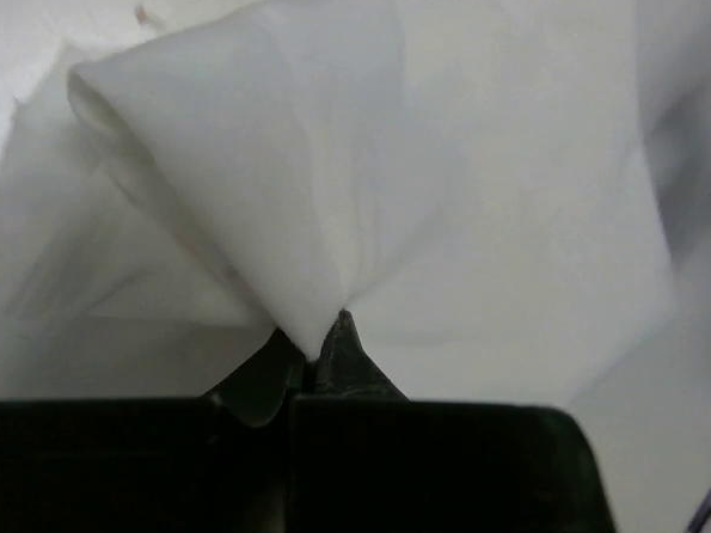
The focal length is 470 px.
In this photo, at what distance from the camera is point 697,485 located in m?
0.412

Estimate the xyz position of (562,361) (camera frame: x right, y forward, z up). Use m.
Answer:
(0.120, 0.275, -0.055)

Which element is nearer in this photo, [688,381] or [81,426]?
[81,426]

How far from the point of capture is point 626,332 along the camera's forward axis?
1.015 ft

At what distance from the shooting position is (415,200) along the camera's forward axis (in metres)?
0.211

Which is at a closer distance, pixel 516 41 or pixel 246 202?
pixel 246 202

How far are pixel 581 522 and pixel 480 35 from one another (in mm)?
227

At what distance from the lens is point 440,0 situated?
0.202 m

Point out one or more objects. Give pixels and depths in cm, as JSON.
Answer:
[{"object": "white cloth", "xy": [324, 263], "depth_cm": 18.9}]

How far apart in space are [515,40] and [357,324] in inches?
6.16

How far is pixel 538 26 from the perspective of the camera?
234mm

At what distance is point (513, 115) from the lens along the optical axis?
0.768 feet

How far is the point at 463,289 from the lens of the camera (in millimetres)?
230

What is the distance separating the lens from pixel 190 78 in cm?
15.2

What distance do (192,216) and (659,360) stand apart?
1.124ft

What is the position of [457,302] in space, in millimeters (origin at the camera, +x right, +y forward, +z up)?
(49, 229, -18)

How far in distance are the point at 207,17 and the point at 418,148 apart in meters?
0.100

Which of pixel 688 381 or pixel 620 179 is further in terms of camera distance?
pixel 688 381
